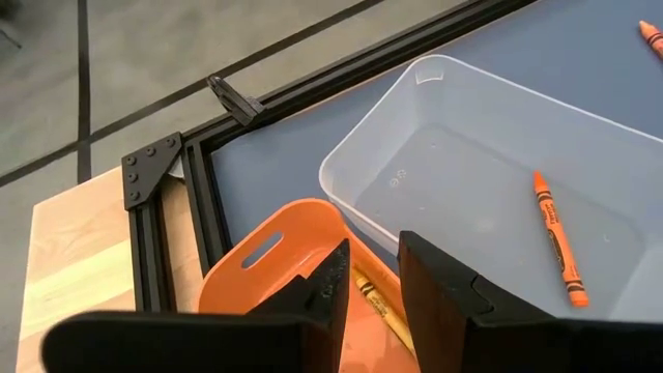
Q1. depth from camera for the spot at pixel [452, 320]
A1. Roughly 6.5 cm.

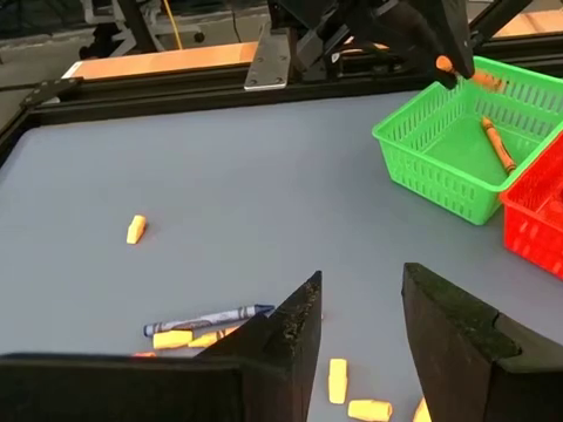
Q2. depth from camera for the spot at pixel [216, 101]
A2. Roughly 46.4 cm.

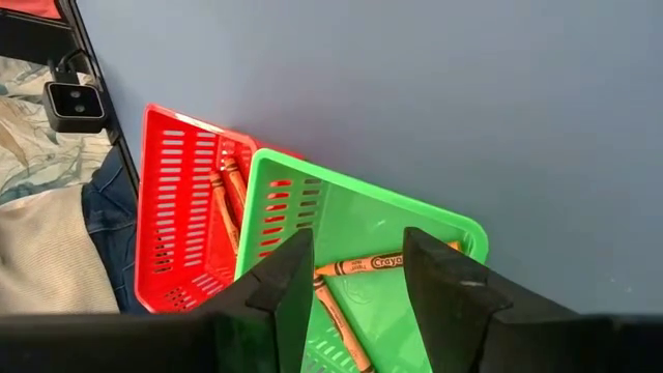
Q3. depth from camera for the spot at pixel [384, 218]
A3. Roughly 19.3 cm.

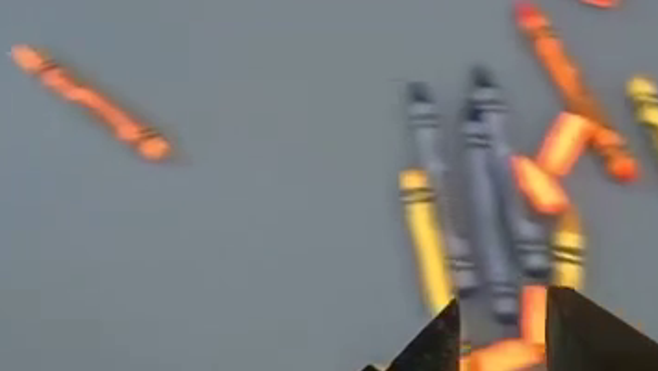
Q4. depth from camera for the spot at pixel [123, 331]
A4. Roughly 25.1 cm.

